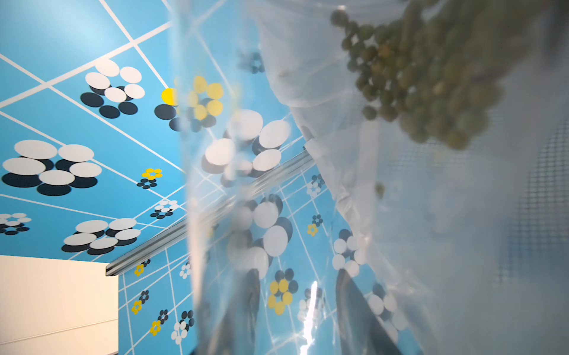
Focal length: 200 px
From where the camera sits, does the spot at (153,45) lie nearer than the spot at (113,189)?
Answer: Yep
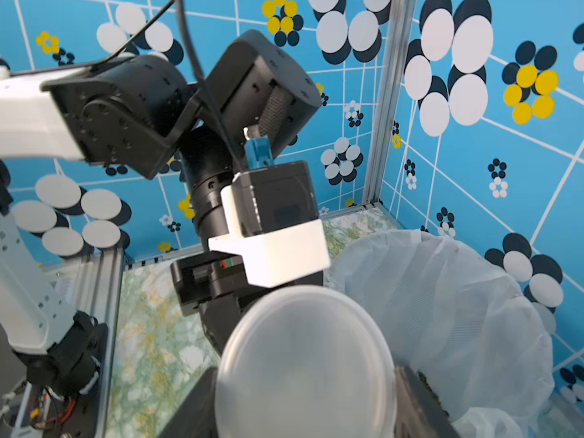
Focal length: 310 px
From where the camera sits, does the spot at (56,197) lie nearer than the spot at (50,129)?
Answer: Nope
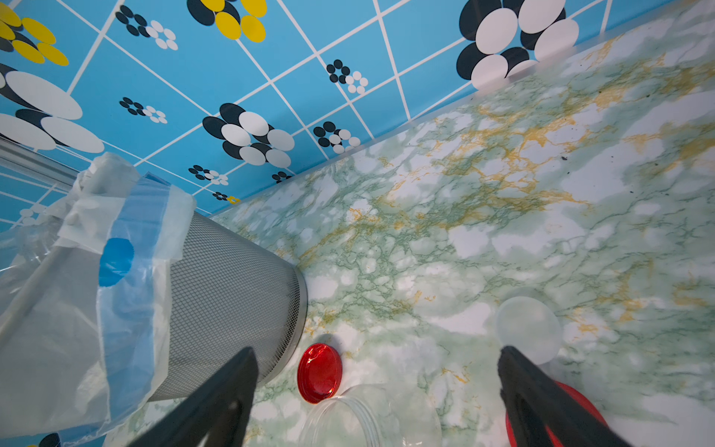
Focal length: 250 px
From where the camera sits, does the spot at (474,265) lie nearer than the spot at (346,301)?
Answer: Yep
